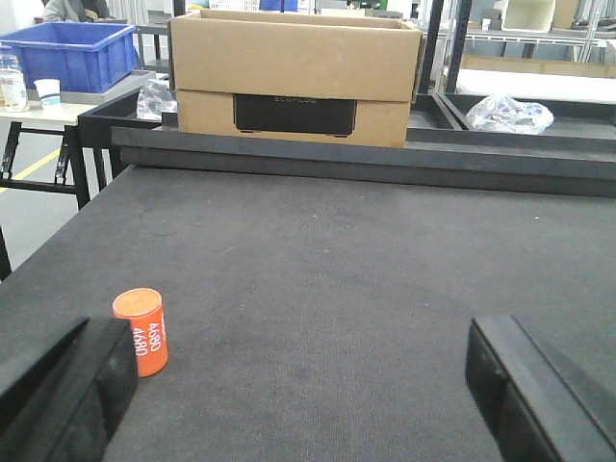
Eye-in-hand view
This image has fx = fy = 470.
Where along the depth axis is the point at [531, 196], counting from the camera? 894 mm
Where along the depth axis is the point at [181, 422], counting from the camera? 422 mm
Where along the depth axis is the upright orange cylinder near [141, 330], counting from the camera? 456 mm
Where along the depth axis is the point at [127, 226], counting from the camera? 752 mm
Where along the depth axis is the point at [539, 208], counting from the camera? 856 mm
